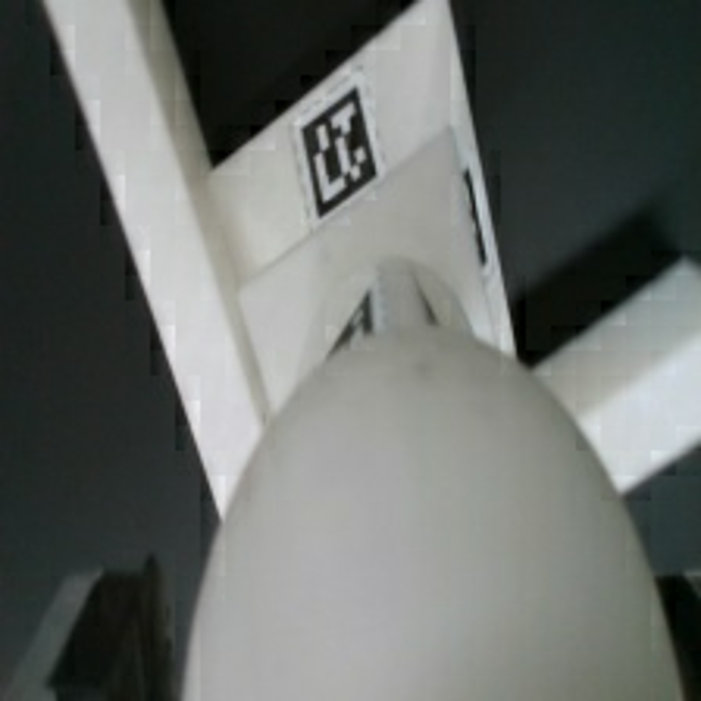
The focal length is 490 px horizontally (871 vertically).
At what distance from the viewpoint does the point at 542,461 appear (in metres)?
0.050

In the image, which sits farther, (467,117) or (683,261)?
(683,261)

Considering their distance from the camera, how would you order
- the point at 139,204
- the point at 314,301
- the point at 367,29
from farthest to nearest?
1. the point at 367,29
2. the point at 139,204
3. the point at 314,301

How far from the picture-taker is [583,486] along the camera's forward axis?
0.052 metres

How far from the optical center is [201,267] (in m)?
0.150

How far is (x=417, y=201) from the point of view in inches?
4.53

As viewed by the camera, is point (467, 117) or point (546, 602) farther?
point (467, 117)

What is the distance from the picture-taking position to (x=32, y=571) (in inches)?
7.93

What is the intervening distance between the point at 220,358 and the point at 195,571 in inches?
2.89

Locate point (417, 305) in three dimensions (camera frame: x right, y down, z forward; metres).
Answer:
(0.012, -0.004, 0.094)

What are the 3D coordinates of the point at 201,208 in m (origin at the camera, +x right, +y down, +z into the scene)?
(-0.047, -0.024, 0.153)

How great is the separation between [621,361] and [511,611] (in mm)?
151

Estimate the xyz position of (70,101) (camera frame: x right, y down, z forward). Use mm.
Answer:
(-97, -47, 169)

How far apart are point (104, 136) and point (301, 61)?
63mm

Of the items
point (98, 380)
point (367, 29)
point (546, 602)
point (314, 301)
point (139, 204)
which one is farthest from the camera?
point (98, 380)

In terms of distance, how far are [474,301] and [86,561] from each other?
170 millimetres

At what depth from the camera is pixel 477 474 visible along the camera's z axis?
0.047 meters

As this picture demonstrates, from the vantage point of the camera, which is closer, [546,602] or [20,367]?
[546,602]

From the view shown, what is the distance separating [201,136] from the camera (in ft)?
0.558

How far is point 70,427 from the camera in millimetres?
191

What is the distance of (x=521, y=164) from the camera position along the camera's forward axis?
17.7cm

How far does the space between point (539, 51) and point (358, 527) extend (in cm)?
15.5

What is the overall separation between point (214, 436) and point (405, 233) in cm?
7.9
